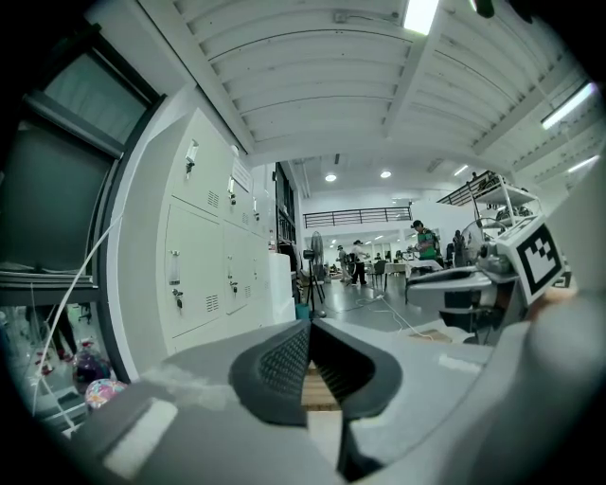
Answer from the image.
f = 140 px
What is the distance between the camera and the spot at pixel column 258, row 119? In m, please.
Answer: Its depth is about 1.345 m.
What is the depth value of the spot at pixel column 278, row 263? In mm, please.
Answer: About 1239 mm.
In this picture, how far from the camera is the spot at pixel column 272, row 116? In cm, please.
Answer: Maybe 132.8 cm.
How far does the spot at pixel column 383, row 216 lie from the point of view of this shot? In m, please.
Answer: Roughly 4.597 m.
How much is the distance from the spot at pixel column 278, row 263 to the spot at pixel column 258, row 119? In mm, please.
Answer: My estimate is 1736 mm.
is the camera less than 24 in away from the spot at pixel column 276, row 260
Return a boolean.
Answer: False
